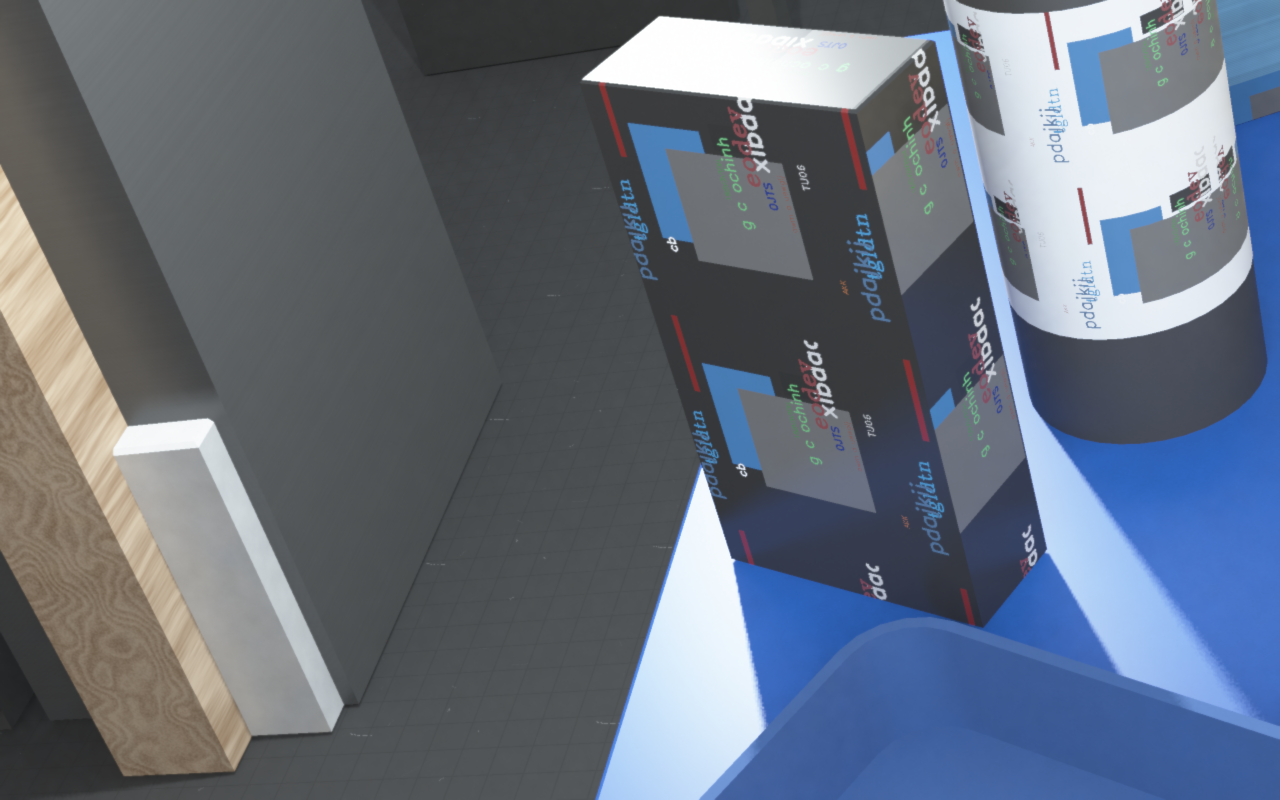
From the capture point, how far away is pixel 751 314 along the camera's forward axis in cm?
63.0

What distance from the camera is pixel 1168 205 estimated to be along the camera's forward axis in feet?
2.15

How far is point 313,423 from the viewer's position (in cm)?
195.3

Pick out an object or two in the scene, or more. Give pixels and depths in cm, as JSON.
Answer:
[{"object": "box", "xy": [824, 306], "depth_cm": 60.8}]

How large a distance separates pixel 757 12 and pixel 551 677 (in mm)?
1006

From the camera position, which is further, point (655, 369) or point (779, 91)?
point (655, 369)

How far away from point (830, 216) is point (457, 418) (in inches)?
65.93

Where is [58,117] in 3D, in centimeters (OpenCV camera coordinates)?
(-43.0, -20.9, 167.4)

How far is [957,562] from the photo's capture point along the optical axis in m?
0.64

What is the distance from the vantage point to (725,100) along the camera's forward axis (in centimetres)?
58.4

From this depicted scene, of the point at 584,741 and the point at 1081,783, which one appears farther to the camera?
the point at 584,741

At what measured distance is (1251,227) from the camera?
30.78 inches

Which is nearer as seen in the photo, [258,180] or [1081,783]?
[1081,783]

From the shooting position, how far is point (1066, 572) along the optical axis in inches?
26.00

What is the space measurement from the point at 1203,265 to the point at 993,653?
0.15 metres

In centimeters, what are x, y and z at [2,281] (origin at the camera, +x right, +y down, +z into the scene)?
(-47.9, -8.9, 170.1)

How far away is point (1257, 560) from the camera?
0.64 meters

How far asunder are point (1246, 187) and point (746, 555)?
0.24 metres
